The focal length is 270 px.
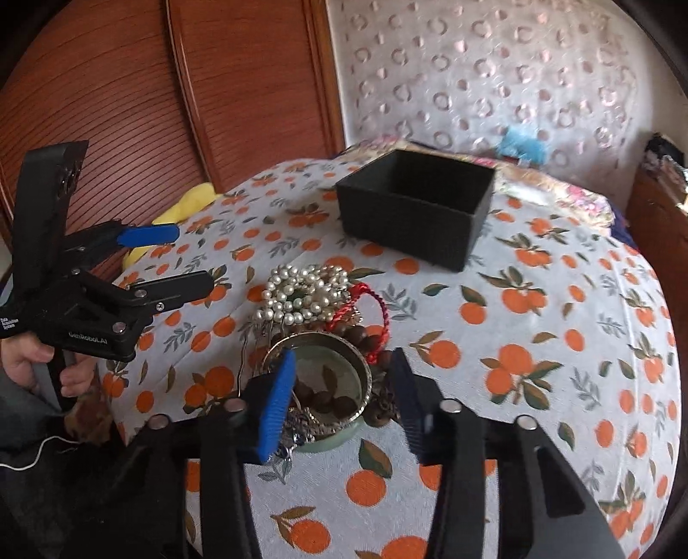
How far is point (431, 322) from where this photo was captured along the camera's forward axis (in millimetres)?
180

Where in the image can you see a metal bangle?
[340, 357]

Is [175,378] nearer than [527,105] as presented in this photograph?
Yes

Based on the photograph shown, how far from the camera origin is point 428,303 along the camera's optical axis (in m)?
0.19

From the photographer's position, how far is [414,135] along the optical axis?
1.82m

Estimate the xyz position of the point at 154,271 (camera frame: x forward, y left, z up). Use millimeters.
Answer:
(279, 244, 25)

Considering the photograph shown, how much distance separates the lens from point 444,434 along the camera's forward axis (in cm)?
6.6

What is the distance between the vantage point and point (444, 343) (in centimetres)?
16.7

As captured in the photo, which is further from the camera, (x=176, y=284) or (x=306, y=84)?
(x=306, y=84)

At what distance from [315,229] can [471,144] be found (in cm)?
195.7

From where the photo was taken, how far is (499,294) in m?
0.19

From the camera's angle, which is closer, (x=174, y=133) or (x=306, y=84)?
(x=174, y=133)

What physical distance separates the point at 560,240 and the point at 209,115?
1.00 meters

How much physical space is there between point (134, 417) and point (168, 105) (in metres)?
0.91

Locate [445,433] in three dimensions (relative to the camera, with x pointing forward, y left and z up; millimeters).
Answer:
(66, -31, -43)

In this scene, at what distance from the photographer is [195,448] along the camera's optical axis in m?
0.06

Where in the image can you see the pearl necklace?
(303,293)

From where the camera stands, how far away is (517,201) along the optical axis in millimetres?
283

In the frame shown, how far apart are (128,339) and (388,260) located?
0.20 meters
